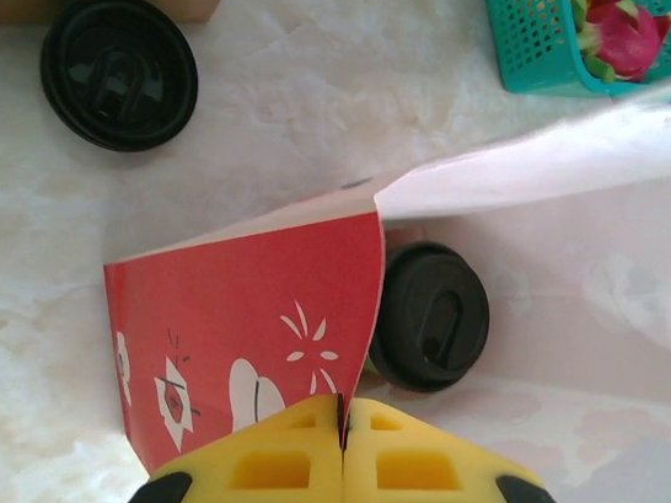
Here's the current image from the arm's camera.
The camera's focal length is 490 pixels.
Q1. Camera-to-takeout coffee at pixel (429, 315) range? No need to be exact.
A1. 266mm

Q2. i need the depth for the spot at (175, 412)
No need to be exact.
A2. 189mm

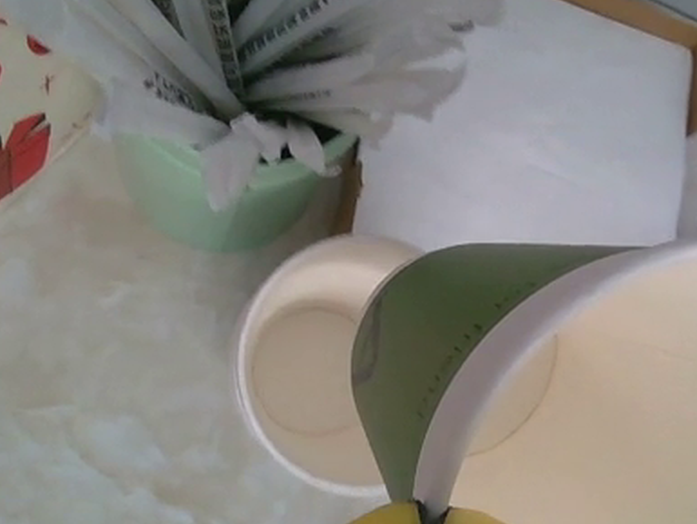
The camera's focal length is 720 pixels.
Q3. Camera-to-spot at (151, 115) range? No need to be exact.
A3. 205mm

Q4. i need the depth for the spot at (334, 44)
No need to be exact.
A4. 276mm

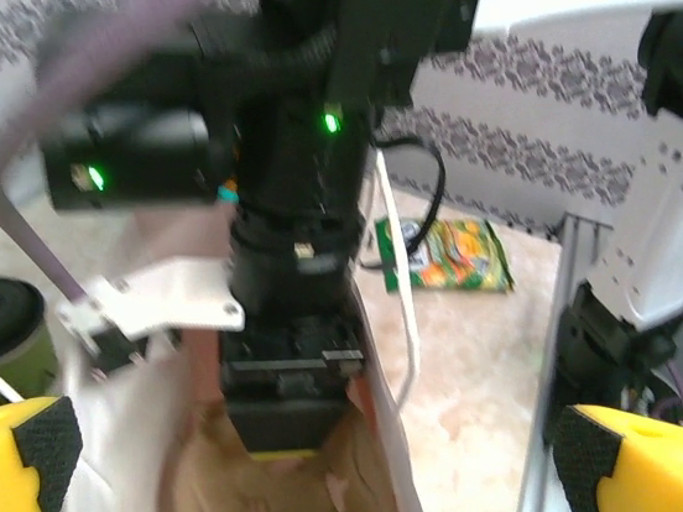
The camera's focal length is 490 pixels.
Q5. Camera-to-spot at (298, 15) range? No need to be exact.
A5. 146mm

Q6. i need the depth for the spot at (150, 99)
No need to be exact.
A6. 157mm

